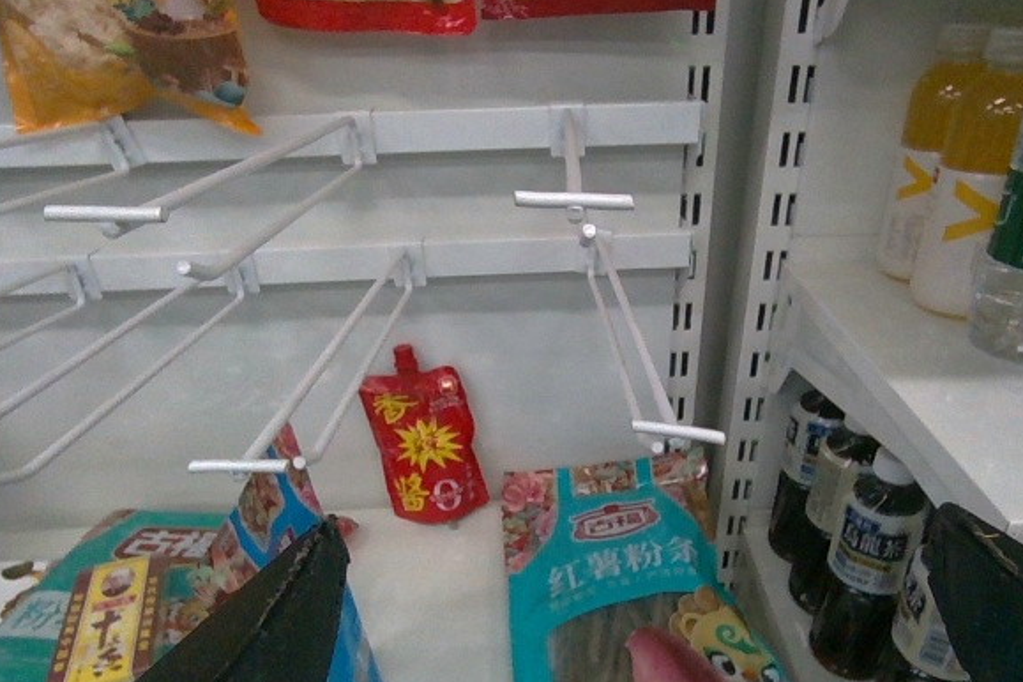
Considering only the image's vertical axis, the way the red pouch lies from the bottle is down.
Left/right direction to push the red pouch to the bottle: right.
